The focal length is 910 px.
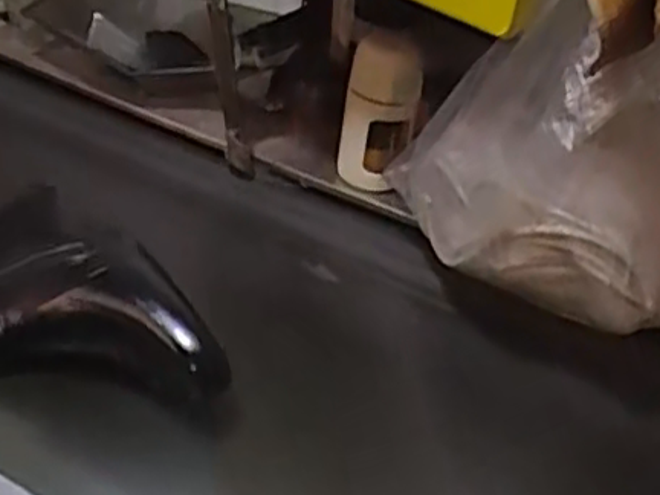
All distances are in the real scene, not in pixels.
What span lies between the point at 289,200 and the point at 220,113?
157 millimetres

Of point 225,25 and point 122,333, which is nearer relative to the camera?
point 122,333

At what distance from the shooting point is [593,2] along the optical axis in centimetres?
59.0

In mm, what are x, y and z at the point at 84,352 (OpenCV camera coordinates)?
(-192, 82, 708)

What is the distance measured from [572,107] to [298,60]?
49.2 cm

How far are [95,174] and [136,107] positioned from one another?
11.5 centimetres

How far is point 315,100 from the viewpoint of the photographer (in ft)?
3.721

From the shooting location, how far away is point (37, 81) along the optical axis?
3.611 ft

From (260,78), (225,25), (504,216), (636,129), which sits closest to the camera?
(636,129)

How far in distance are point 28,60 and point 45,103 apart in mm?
123

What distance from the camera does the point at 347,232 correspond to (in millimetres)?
928

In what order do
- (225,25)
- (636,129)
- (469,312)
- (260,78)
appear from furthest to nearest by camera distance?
(260,78)
(225,25)
(469,312)
(636,129)

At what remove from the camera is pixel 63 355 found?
2.334ft

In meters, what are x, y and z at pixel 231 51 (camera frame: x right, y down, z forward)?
(-0.107, -0.214, 0.980)

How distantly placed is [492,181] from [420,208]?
0.476 ft

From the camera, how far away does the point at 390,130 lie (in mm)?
954

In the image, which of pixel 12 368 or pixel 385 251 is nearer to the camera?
pixel 12 368

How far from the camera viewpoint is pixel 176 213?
985mm

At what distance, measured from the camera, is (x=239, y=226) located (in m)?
0.938

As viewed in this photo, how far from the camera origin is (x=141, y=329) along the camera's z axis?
0.682 metres

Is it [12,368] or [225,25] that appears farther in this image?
[225,25]

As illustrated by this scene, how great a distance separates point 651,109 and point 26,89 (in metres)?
0.751

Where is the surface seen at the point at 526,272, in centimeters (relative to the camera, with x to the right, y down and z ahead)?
(15.7, 2.0, 72.7)
